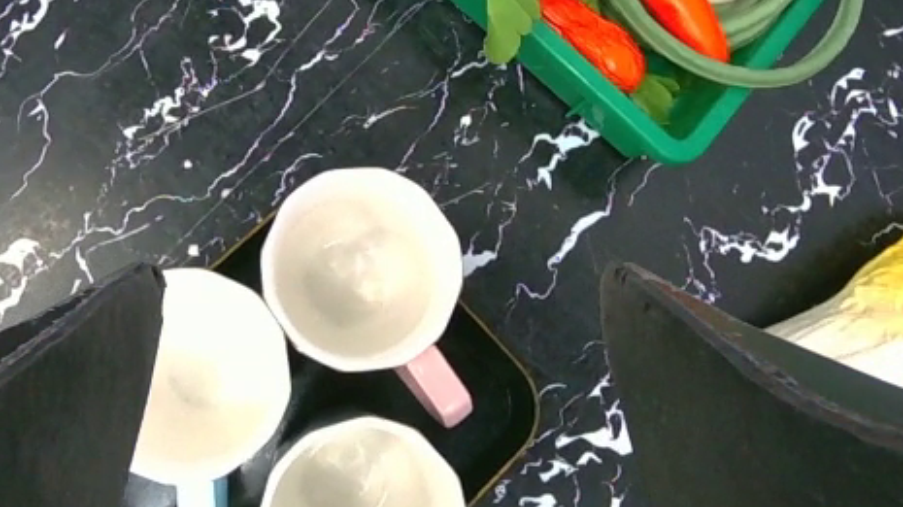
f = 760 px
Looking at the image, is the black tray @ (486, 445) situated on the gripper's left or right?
right
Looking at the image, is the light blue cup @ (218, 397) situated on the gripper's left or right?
left
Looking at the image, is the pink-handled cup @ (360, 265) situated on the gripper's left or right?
left
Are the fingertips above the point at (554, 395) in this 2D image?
Yes.
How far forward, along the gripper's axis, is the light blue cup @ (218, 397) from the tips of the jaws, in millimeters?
49
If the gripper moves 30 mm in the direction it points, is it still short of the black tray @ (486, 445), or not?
Yes.
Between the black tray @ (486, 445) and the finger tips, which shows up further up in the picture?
The finger tips.
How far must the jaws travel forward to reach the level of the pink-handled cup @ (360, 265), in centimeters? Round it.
12
